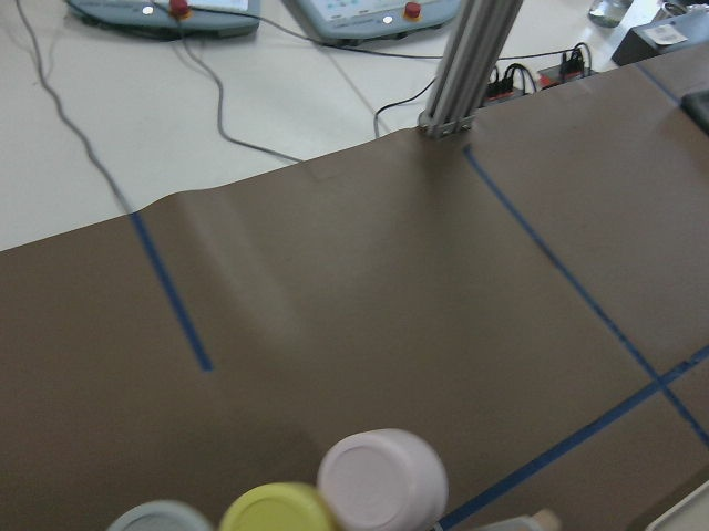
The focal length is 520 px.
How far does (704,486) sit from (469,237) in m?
0.32

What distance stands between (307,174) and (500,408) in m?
0.32

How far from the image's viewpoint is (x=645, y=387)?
0.52 m

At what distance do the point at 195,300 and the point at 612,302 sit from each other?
435 millimetres

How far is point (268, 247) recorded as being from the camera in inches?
20.56

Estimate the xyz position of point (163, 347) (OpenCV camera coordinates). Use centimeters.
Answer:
(-17.0, 7.1, 45.7)

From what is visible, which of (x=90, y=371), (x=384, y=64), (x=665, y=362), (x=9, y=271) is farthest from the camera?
(x=384, y=64)

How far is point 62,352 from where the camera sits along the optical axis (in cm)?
44.1

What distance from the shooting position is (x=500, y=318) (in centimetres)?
52.7

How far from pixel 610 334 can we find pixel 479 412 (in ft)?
0.58

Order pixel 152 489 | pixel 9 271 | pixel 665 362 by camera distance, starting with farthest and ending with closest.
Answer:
pixel 665 362
pixel 9 271
pixel 152 489

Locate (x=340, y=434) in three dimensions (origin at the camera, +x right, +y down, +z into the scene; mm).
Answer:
(-13, 144, 447)

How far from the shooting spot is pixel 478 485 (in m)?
0.45

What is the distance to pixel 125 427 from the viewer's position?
42.1 cm

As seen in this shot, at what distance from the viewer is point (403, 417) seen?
46.3 cm

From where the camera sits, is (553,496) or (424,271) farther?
(424,271)

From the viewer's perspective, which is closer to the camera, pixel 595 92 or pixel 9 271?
pixel 9 271

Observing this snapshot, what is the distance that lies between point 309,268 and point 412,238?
4.67 inches

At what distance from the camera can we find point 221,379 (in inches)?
17.81

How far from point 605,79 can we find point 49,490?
0.82 m

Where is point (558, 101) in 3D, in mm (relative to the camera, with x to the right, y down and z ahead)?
(278, -229, 703)

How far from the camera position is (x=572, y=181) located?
635 millimetres

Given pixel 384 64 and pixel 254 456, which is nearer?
pixel 254 456
